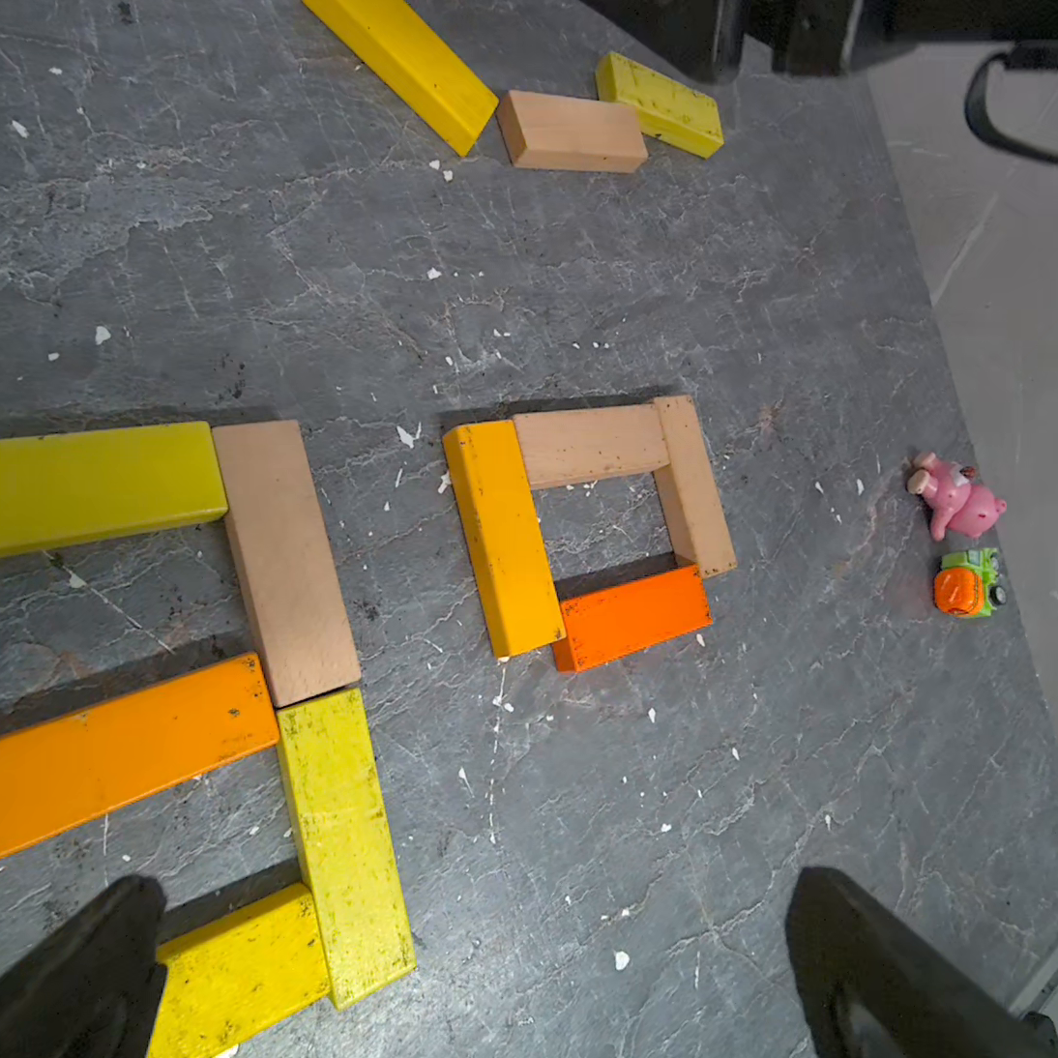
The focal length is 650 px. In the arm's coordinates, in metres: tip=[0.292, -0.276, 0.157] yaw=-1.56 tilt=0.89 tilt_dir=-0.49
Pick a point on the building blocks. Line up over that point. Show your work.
Building blocks: at (95, 765)
Going straight down, the gripper lands at: (261, 832)
Error right in the picture ≈ -0.051 m
Error up in the picture ≈ 0.020 m
Picture right, in the arm's axes = (cos(yaw), sin(yaw)) = (cos(-1.56), sin(-1.56)) = (0.011, -1.000)
Picture up, in the arm's axes = (-sin(yaw), cos(yaw)) = (1.000, 0.011)
Move = error right × picture right + error up × picture up = -0.051 × (0.011, -1.000) + 0.020 × (1.000, 0.011) = (0.019, 0.051) m
New position = tip + move = (0.292, -0.276) + (0.019, 0.051) = (0.311, -0.225) m
Distance to move = √(0.019² + 0.051²) = 0.054 m
Lined up before moving (within 0.02 m)? 0.054 ≥ 0.02, so no
